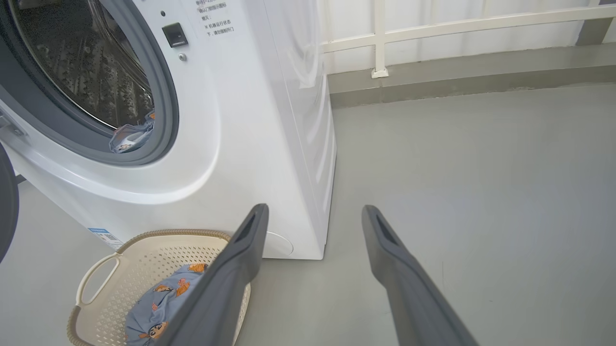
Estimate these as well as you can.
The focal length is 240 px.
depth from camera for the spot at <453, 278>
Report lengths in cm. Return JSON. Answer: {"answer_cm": 43.1}
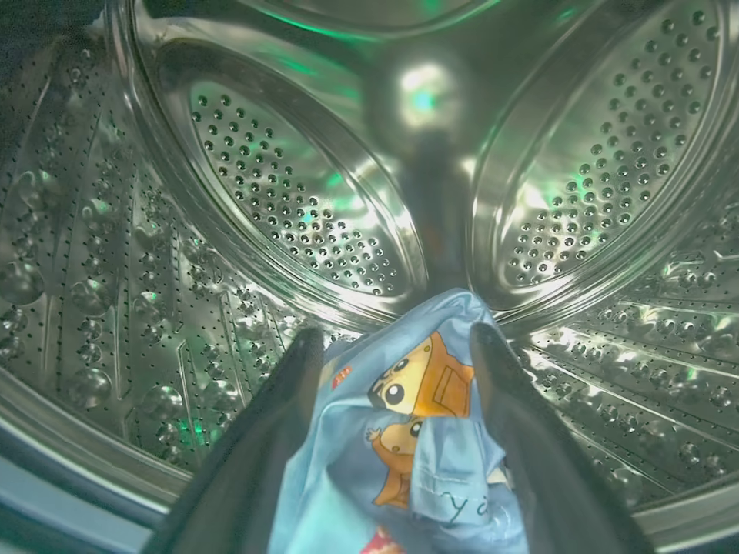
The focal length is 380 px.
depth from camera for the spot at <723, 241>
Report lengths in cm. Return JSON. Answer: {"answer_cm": 25.2}
